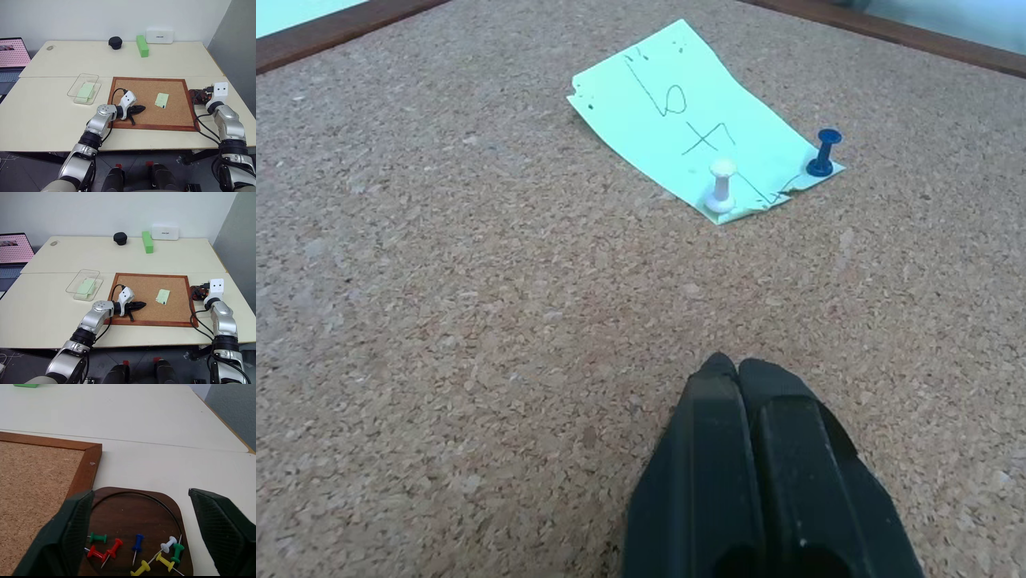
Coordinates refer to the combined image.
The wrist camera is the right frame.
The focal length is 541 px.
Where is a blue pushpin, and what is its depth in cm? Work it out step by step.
Location: (823, 152)
Opposite edges: (817, 175), (831, 128)
Span in pixels = √((831 - 817)² + (175 - 128)²) = 49 px
True span ≈ 1.4 cm
Depth = focal length · true span / span in pixels = 541 · 1.4 / 49 = 15.5 cm
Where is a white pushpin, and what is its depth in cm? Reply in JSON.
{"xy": [723, 186], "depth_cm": 13.6}
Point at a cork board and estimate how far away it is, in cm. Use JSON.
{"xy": [462, 343], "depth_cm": 10.8}
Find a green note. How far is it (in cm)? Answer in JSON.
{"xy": [694, 116], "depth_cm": 17.4}
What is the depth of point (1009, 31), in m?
0.260
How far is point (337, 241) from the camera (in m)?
0.124
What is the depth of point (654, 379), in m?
0.107
